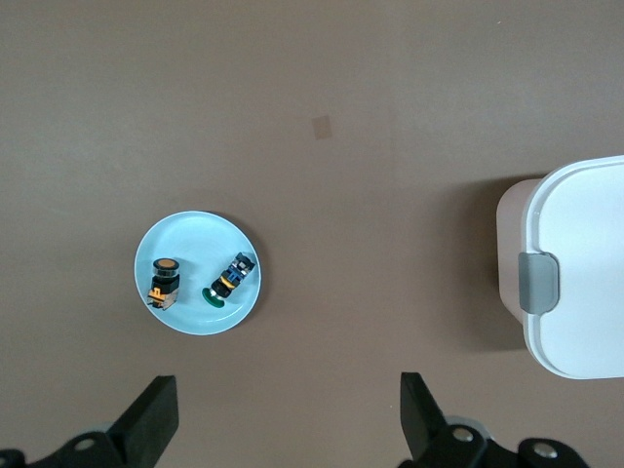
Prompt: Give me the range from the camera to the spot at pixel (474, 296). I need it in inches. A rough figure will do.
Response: 22in.

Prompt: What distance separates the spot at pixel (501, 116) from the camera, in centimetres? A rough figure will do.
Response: 50cm.

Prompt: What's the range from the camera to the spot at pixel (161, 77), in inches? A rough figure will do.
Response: 20in.

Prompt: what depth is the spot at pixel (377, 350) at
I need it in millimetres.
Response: 570mm.

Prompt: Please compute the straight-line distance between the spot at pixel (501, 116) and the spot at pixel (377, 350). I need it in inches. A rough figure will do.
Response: 15in.

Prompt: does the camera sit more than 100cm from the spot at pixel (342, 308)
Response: No.

